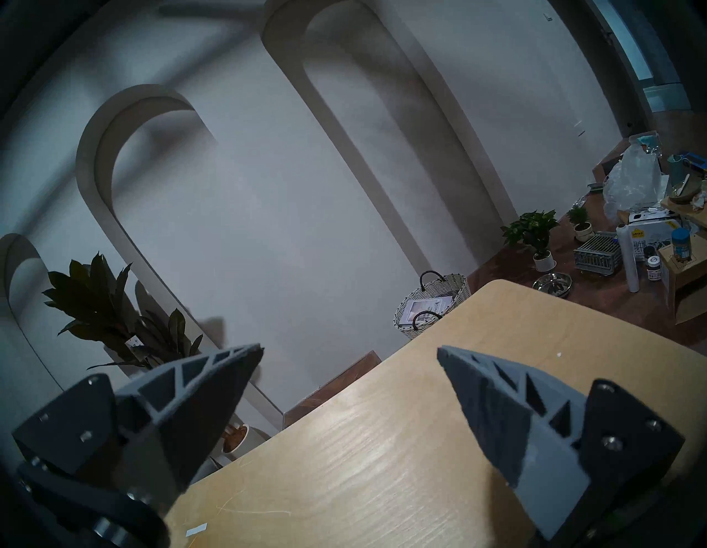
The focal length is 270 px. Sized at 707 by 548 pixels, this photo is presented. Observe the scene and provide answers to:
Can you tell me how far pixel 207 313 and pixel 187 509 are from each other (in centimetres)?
146.5

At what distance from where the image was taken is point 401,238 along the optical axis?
176.2 cm

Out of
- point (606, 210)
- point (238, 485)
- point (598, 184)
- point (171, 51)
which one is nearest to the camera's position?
point (238, 485)

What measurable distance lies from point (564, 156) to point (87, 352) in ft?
11.74

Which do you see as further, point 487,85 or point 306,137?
point 487,85

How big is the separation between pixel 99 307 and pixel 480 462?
162.2cm

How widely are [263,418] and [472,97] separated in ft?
7.78

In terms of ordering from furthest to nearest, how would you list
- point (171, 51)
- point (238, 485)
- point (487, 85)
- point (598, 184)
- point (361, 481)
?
point (598, 184) > point (487, 85) > point (171, 51) > point (238, 485) > point (361, 481)

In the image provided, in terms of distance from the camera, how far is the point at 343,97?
5.139 feet

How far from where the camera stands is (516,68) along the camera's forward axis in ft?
4.98

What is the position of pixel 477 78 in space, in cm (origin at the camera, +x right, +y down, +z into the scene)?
(79.5, -120.3, 147.8)

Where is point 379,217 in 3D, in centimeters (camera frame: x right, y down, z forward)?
(17.3, -31.4, 153.3)

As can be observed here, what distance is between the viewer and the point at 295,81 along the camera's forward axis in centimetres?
150.3

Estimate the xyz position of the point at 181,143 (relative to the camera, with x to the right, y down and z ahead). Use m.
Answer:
(-0.987, -0.756, 1.440)

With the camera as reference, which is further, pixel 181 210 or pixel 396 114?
pixel 396 114

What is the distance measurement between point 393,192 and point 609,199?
116.3 cm

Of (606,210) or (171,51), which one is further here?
(171,51)

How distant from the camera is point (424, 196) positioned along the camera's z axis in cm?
174.5

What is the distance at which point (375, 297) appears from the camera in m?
1.61

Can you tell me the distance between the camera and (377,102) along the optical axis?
5.266 ft

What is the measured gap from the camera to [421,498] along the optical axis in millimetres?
188

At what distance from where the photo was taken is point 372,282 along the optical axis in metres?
1.59

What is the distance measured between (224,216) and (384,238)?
3.139 feet
